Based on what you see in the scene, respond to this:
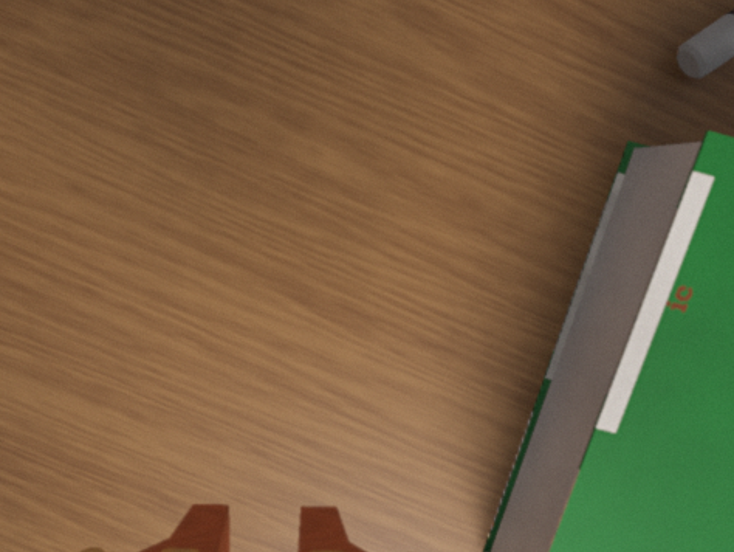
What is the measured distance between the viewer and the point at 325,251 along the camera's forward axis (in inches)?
6.56

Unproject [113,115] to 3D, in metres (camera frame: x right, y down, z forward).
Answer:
(-0.067, -0.042, 0.158)

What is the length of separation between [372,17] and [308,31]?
1.6 cm

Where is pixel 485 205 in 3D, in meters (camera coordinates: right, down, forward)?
(0.032, -0.019, 0.167)

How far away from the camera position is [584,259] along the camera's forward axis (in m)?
0.17

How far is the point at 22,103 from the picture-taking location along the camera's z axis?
0.16 m

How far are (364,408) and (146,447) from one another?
65mm

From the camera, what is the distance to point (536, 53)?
16.1 centimetres

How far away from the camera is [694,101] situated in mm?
165

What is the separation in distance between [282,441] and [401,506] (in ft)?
0.13

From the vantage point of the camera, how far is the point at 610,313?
15.2 centimetres

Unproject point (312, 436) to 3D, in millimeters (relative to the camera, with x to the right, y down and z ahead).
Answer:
(-16, 47, 175)

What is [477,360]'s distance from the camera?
17.3cm

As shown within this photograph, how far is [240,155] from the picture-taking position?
0.16 meters

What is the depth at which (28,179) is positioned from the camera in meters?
0.16
